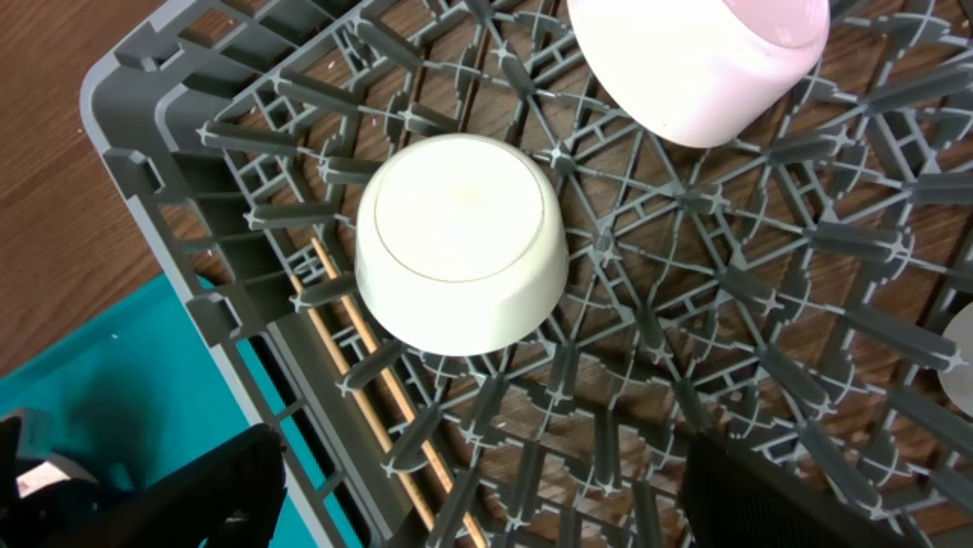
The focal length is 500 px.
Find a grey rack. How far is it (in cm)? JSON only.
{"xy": [245, 134], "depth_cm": 29.2}
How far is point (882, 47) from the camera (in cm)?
26.5
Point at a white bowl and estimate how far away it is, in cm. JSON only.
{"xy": [461, 248], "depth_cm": 22.6}
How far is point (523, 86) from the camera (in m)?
0.282
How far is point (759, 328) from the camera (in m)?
0.293
